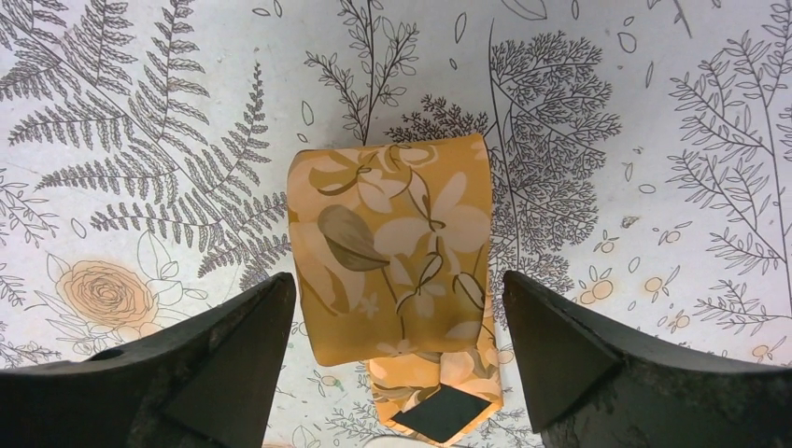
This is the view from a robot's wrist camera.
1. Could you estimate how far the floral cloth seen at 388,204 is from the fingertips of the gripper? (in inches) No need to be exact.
Around 2 inches to the floral cloth seen at 388,204.
